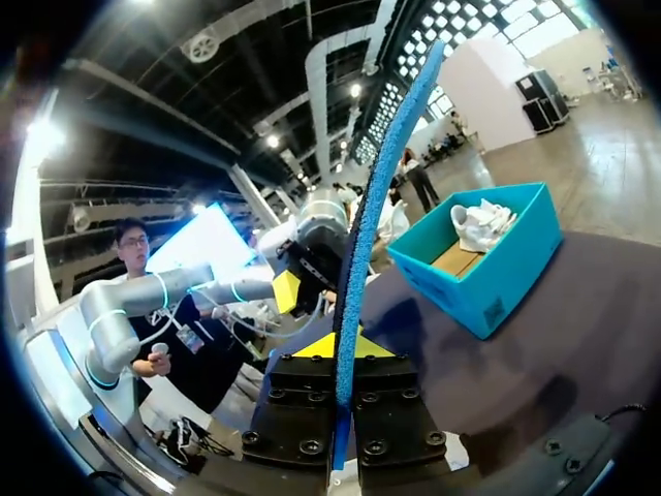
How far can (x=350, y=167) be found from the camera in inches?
271.31

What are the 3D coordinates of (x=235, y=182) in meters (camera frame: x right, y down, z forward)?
(-3.493, -2.294, 6.064)

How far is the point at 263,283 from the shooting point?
0.48m

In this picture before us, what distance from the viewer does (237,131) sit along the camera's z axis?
4.90 meters

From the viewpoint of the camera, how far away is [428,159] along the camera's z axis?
6316 mm

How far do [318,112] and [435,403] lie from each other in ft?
23.66

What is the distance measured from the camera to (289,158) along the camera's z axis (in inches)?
270.31

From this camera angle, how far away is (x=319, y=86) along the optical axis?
4668 mm

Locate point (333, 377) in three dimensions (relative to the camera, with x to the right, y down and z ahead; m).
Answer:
(-0.005, 0.046, 0.072)

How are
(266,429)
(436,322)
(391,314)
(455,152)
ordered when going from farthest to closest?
(455,152) > (391,314) > (436,322) > (266,429)

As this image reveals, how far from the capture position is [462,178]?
3.99m

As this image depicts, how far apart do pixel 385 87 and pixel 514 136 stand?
4.61 meters

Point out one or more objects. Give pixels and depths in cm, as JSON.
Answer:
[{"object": "insole", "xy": [377, 207], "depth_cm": 6.7}]

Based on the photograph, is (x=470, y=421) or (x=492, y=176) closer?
(x=470, y=421)

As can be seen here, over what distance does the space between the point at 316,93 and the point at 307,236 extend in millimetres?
6461

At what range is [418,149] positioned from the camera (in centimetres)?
640.3

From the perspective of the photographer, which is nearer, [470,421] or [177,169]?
[470,421]

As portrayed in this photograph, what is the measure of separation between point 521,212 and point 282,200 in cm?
744.2
